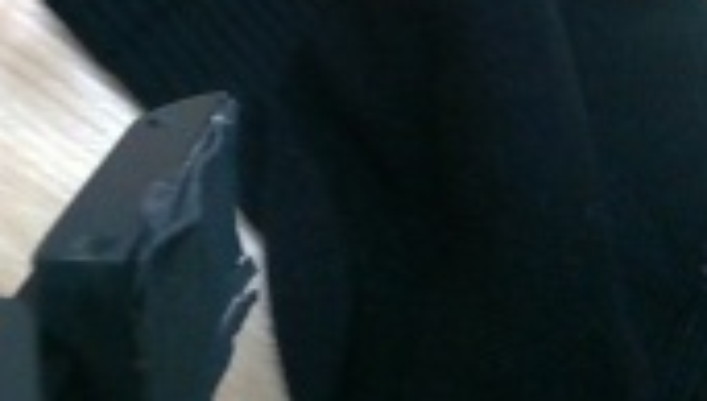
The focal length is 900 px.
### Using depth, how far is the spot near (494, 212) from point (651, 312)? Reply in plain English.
The distance is about 38 mm.

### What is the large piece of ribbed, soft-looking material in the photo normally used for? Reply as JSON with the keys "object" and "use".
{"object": "dark fabric, possibly a garment", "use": "probably to be worn as clothing"}

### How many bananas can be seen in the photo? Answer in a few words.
None are visible.

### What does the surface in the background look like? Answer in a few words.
Pale, wood-like surface

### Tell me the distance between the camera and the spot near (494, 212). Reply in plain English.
146 mm, roughly.

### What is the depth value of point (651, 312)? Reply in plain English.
161 mm, roughly.

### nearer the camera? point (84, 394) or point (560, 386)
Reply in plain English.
It's point (84, 394).

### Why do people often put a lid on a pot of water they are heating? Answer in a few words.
So it boils faster

